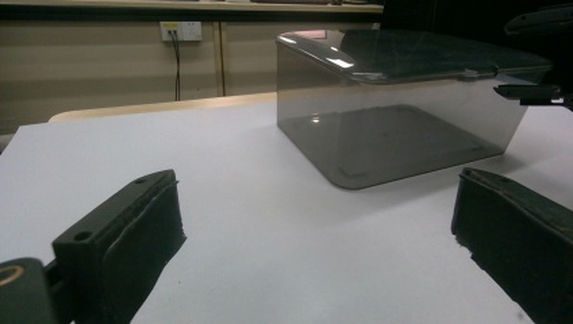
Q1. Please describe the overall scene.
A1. A white surface fills most of the view, and a see-through, smoky-grey box with a dark lid rests towards its far right side. Two black gripper fingers enter from the lower left and lower right. In the background, a beige panel holds electrical sockets with dark cords hanging from them.

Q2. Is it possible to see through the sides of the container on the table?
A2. Yes, the sides of the container are transparent.

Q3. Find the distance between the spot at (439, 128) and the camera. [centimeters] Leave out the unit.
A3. 25.1

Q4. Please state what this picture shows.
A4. The picture shows a transparent, dark-tinted container with a lid on a white tabletop, with two dark gripper fingers visible in the foreground.

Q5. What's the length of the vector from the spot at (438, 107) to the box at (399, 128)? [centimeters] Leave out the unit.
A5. 3.9

